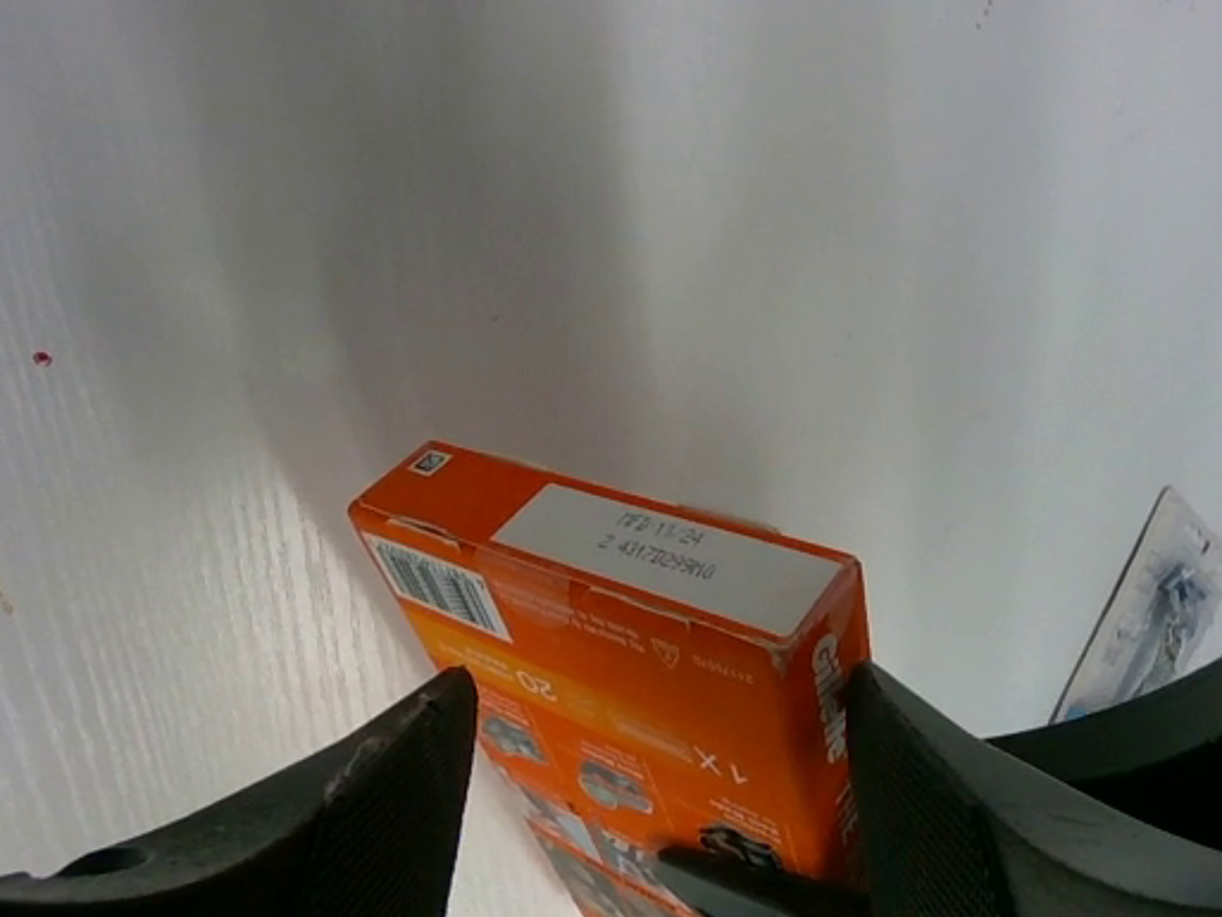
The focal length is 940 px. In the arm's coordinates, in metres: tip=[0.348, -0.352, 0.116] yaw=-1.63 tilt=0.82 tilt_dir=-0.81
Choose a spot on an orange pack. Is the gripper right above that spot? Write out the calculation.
Orange pack: pixel (661, 651)
Going straight down, the gripper lands at: (644, 678)
Offset right in the picture ≈ 0.002 m
Offset up in the picture ≈ 0.006 m
Picture right, in the arm's axes = (cos(yaw), sin(yaw)) = (cos(-1.63), sin(-1.63)) = (-0.059, -0.998)
Picture up, in the arm's axes = (-sin(yaw), cos(yaw)) = (0.998, -0.059)
Move = offset right × picture right + offset up × picture up = 0.002 × (-0.059, -0.998) + 0.006 × (0.998, -0.059) = (0.006, -0.002) m
New position = tip + move = (0.348, -0.352) + (0.006, -0.002) = (0.354, -0.354) m
Distance to move = √(0.006² + (-0.002)²) = 0.006 m
Lined up (within 0.02 m)? 0.006 < 0.02, so yes
